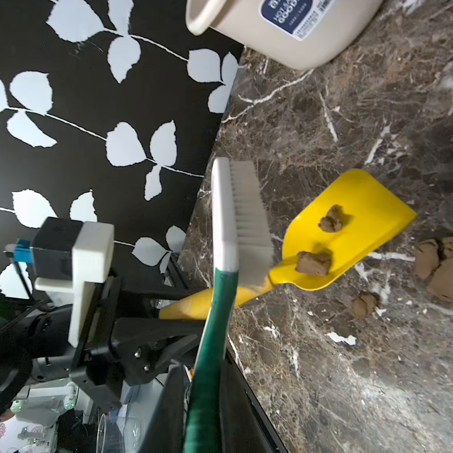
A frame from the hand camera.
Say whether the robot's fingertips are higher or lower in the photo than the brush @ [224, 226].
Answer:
lower
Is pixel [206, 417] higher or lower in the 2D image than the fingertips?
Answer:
lower
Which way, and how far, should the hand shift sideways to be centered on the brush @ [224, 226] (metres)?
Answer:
0.011 metres right
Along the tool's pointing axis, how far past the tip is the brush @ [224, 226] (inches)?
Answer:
2.1 inches
